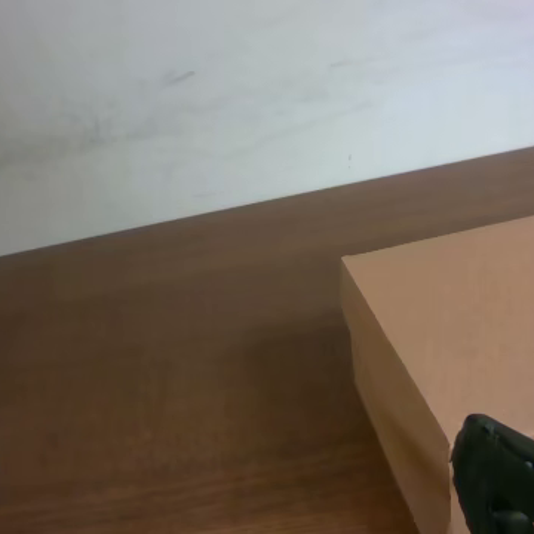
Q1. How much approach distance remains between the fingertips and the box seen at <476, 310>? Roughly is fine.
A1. 12 cm.

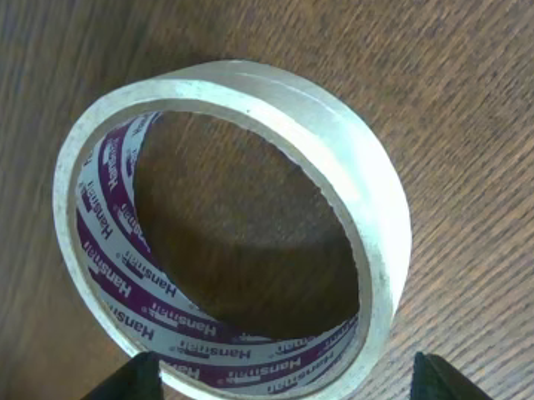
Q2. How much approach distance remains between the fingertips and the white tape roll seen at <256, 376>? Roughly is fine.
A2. 3 cm.

